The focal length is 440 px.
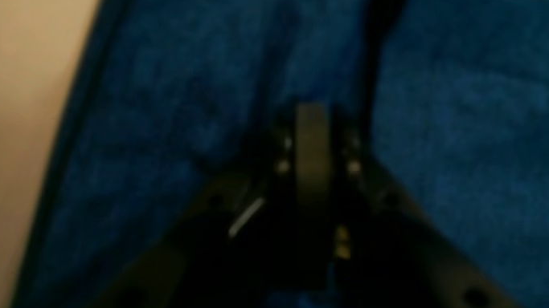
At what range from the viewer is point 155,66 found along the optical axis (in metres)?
0.11

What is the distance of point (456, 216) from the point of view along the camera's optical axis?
5.28 inches

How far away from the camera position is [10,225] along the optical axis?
0.10 m

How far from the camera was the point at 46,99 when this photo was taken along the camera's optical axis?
9.8 centimetres

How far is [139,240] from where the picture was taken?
112 mm

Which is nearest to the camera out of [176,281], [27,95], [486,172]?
[176,281]

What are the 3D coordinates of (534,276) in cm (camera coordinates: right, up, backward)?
(8.7, -4.1, -13.9)

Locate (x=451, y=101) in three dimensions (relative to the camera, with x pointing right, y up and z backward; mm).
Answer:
(55, 16, -133)

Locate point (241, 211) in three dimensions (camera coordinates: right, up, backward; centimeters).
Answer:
(-0.6, -1.1, -8.3)

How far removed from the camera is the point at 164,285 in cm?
6.7

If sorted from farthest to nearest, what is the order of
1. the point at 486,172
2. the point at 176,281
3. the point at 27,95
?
the point at 486,172 > the point at 27,95 > the point at 176,281

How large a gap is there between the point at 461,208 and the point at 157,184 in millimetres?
92

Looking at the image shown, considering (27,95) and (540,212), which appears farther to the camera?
(540,212)

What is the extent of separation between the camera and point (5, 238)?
3.88 inches

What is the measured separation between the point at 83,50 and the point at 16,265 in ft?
0.16

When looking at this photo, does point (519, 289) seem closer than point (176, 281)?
No

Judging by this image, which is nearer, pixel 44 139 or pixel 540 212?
pixel 44 139

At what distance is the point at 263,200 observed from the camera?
88mm

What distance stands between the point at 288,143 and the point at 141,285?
0.156 ft

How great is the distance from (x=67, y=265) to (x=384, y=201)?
7.5 centimetres

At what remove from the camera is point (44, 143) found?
0.10 m

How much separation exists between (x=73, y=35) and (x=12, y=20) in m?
0.01

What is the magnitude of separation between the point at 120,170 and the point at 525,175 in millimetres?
124
